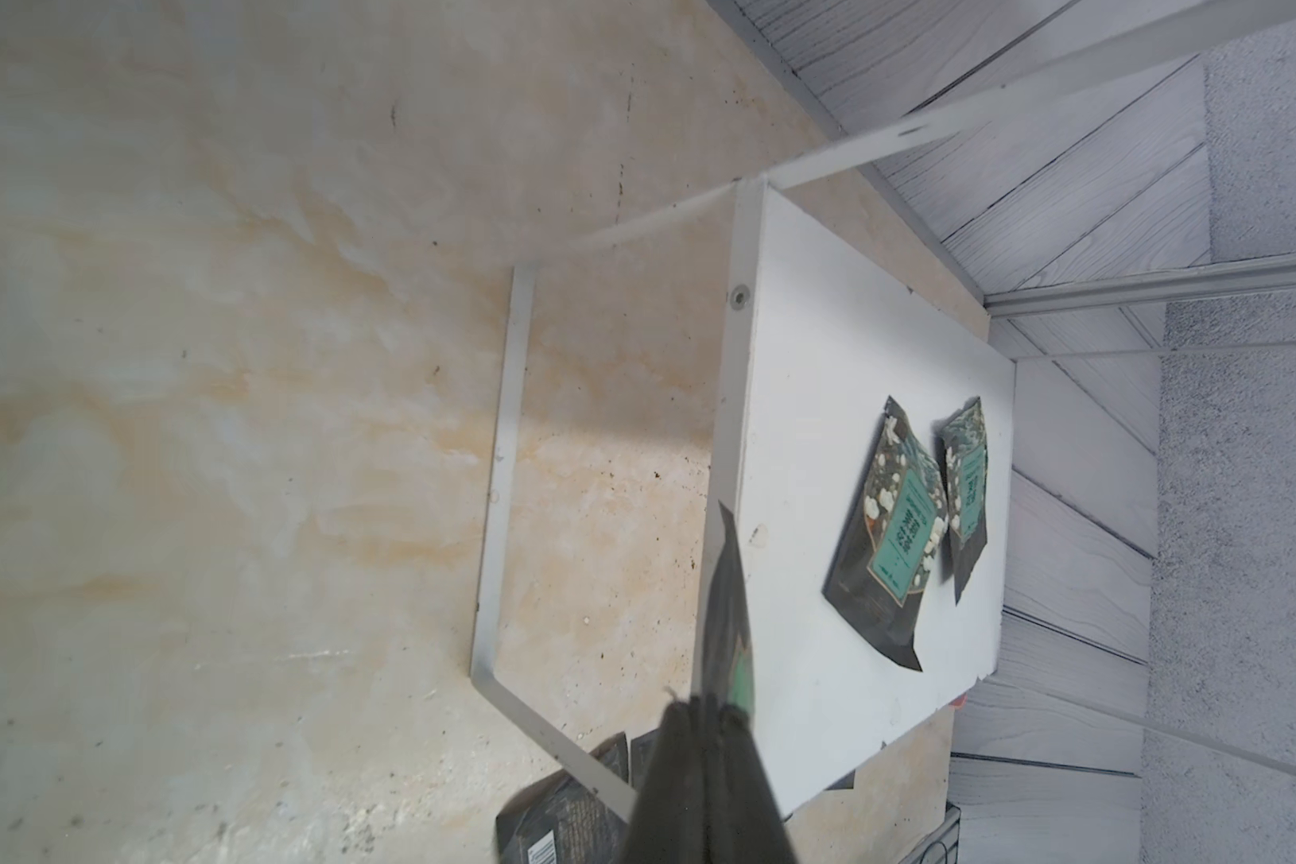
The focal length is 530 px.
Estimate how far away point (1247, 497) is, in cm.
64.0
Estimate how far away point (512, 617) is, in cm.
28.3
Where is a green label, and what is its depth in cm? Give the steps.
Pixel: (894, 563)
Edge pixels: (886, 587), (923, 487)
Apparent size = √((923 - 886)² + (587 - 487)²) = 107 px
True size ≈ 4.5 cm
Distance = focal length · true size / apparent size = 530 · 4.5 / 107 = 22.3 cm
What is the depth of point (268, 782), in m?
0.212
